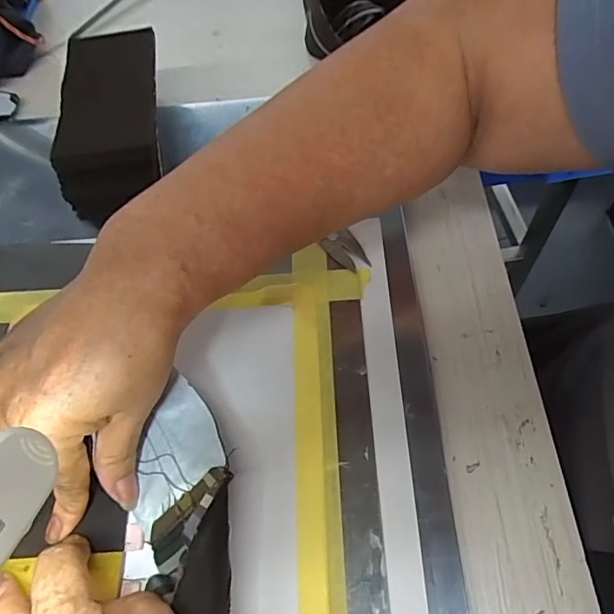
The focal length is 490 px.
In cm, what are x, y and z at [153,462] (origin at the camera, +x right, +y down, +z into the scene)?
(-8.6, 8.8, 27.6)

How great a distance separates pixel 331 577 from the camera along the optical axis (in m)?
0.246

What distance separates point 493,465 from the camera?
274 mm

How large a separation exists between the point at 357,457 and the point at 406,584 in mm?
69

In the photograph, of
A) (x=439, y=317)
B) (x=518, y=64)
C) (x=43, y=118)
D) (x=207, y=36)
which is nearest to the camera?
(x=518, y=64)

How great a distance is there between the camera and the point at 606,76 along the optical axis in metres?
0.208

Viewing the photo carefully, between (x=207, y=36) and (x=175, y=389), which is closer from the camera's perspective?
(x=175, y=389)

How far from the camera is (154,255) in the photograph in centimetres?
22.7

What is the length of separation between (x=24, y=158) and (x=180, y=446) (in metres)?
0.304

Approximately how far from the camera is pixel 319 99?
24.3 cm

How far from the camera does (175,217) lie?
9.09 inches

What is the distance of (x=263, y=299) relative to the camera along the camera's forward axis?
333mm

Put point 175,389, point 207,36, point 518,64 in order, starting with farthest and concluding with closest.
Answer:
1. point 207,36
2. point 175,389
3. point 518,64

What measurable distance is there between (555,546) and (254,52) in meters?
0.488

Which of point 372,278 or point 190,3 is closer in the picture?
point 372,278

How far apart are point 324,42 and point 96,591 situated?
16.97 inches

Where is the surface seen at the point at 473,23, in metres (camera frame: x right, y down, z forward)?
(0.081, -0.137, 0.236)

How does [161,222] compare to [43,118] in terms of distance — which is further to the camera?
[43,118]

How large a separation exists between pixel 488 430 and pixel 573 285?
1093mm

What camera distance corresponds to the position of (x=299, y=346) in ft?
1.019

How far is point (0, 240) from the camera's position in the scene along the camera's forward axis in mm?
380

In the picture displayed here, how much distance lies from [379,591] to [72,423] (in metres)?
0.171

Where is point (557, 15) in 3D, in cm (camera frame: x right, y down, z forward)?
(11.0, -12.9, 21.4)
